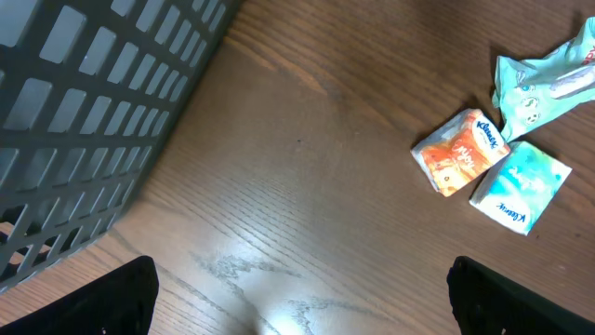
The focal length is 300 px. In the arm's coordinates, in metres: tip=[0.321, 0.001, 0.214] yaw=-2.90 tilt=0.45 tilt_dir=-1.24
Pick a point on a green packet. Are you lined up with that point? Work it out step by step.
Green packet: at (544, 85)
Where the gripper would land: (308, 200)
Offset right in the image ≈ 0.207 m
Offset up in the image ≈ 0.109 m
Image right, in the arm's axes = (cos(yaw), sin(yaw)) = (cos(-2.90), sin(-2.90)) = (-0.971, -0.239)
Image up, in the arm's axes = (-sin(yaw), cos(yaw)) = (0.239, -0.971)
Move = offset right · image right + offset up · image up = 0.207 · (-0.971, -0.239) + 0.109 · (0.239, -0.971) = (-0.175, -0.155) m
New position = tip + move = (0.321, 0.001) + (-0.175, -0.155) = (0.146, -0.154) m
Length of the move = √((-0.175)² + (-0.155)²) = 0.234 m
Lined up (within 0.02 m)? 0.234 ≥ 0.02, so no
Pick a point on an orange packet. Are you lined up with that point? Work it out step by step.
Orange packet: at (463, 148)
Where the gripper would land: (308, 200)
Offset right in the image ≈ 0.140 m
Offset up in the image ≈ 0.053 m
Image right, in the arm's axes = (cos(yaw), sin(yaw)) = (cos(-2.90), sin(-2.90)) = (-0.971, -0.239)
Image up, in the arm's axes = (-sin(yaw), cos(yaw)) = (0.239, -0.971)
Move = offset right · image right + offset up · image up = 0.140 · (-0.971, -0.239) + 0.053 · (0.239, -0.971) = (-0.123, -0.085) m
New position = tip + move = (0.321, 0.001) + (-0.123, -0.085) = (0.198, -0.084) m
Length of the move = √((-0.123)² + (-0.085)²) = 0.150 m
Lined up (within 0.02 m)? 0.150 ≥ 0.02, so no
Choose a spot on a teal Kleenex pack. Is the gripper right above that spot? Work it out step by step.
Teal Kleenex pack: at (522, 182)
Where the gripper would land: (308, 200)
Offset right in the image ≈ 0.195 m
Offset up in the image ≈ 0.022 m
Image right, in the arm's axes = (cos(yaw), sin(yaw)) = (cos(-2.90), sin(-2.90)) = (-0.971, -0.239)
Image up, in the arm's axes = (-sin(yaw), cos(yaw)) = (0.239, -0.971)
Move = offset right · image right + offset up · image up = 0.195 · (-0.971, -0.239) + 0.022 · (0.239, -0.971) = (-0.184, -0.068) m
New position = tip + move = (0.321, 0.001) + (-0.184, -0.068) = (0.137, -0.067) m
Length of the move = √((-0.184)² + (-0.068)²) = 0.196 m
Lined up (within 0.02 m)? 0.196 ≥ 0.02, so no
